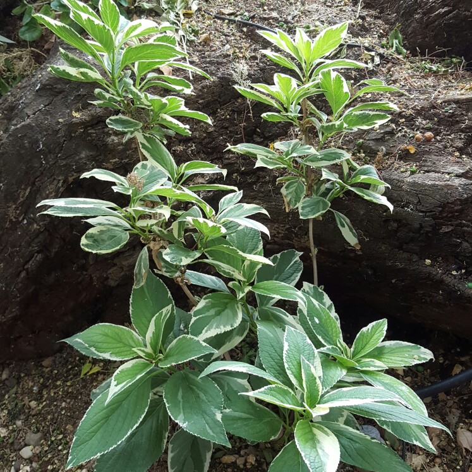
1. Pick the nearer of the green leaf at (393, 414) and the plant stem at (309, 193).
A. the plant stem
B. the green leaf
B
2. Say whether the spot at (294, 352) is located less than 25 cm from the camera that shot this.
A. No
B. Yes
A
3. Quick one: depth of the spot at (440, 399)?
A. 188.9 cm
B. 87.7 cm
B
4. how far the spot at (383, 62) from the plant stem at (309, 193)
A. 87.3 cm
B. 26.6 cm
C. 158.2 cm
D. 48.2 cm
D
